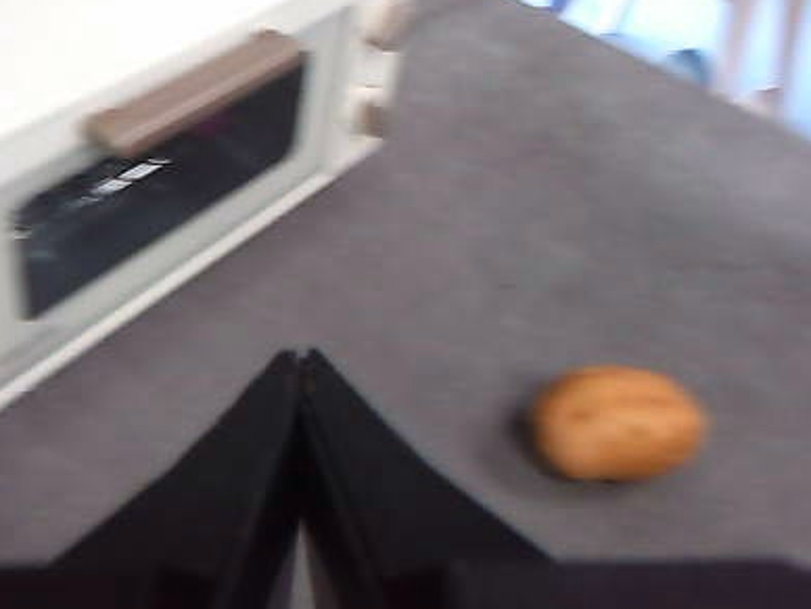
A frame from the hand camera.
Quick check: how far is the potato near (619, 423) from the oven near (63, 86)?

34.4 centimetres

The length of the potato is what?

10.0 centimetres

Please work out how wide the potato is.

6.3 centimetres

